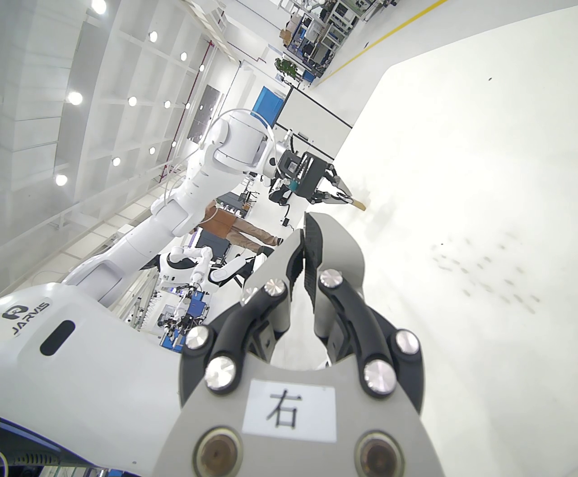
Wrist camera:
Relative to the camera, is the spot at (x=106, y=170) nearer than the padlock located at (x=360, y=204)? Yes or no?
No.

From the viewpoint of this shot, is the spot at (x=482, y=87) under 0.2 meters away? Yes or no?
No.

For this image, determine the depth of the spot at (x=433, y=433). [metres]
0.19 meters.

